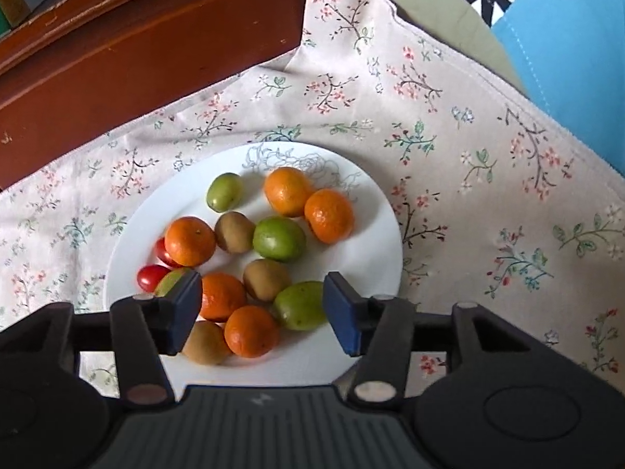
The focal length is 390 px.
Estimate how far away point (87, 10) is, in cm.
28.6
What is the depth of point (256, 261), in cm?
22.7
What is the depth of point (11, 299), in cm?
30.2
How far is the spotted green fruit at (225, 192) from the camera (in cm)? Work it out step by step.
Physical span: about 2.6 cm
Endpoints: (207, 192), (243, 192)
Span in pixels = 243 - 207 = 36 px
Distance from the camera = focal length * physical span / span in pixels = 390 * 2.6 / 36 = 28.2 cm
